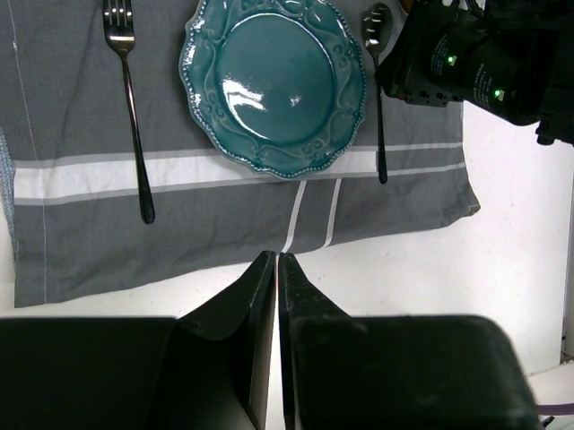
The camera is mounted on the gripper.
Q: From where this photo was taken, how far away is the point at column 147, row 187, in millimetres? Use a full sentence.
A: In this image, the depth of the point at column 147, row 187 is roughly 322 mm.
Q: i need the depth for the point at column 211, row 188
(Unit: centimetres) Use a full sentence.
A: Relative to the camera, the point at column 211, row 188 sits at a depth of 34.8 cm.
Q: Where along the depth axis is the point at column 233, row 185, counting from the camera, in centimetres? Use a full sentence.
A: The point at column 233, row 185 lies at roughly 35.8 cm from the camera.
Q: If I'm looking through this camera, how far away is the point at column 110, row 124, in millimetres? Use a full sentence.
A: The point at column 110, row 124 lies at roughly 303 mm from the camera.
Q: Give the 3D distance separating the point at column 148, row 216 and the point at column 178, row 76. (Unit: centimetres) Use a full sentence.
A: The straight-line distance between the point at column 148, row 216 and the point at column 178, row 76 is 13.3 cm.
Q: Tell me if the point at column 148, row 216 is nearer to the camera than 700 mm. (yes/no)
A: yes
